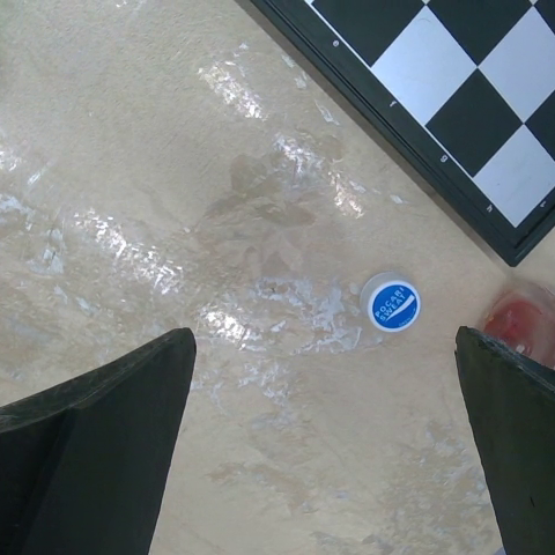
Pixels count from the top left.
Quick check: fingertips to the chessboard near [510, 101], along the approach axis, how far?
4.7 in
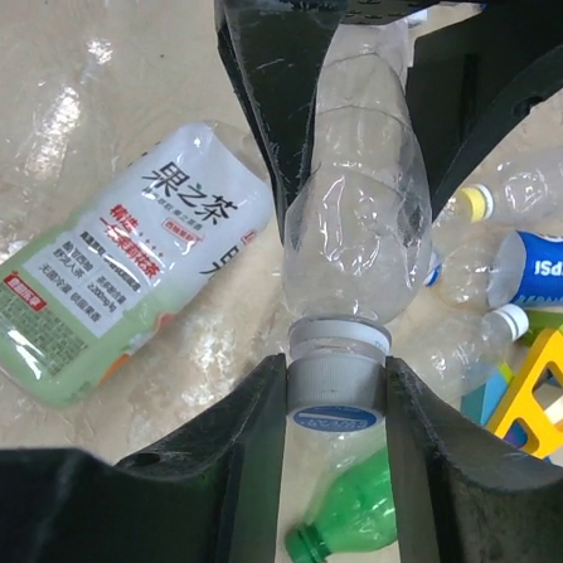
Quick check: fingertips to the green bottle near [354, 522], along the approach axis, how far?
1.0 in
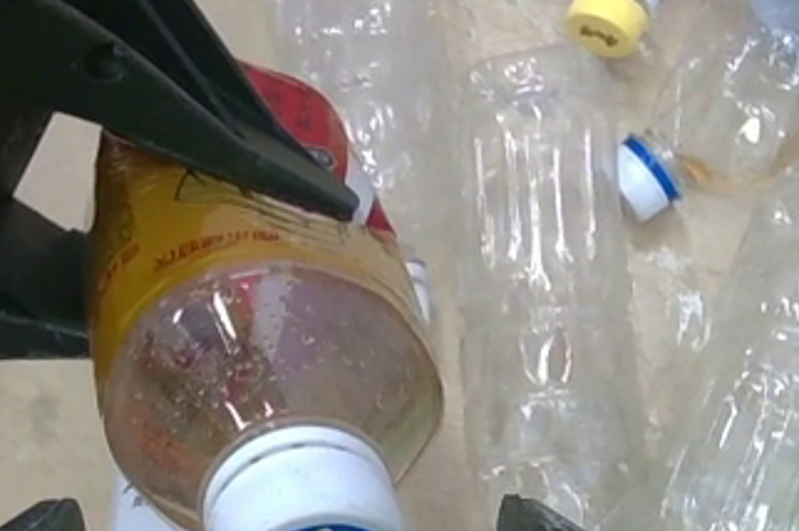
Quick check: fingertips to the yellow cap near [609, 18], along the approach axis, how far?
10.4 in
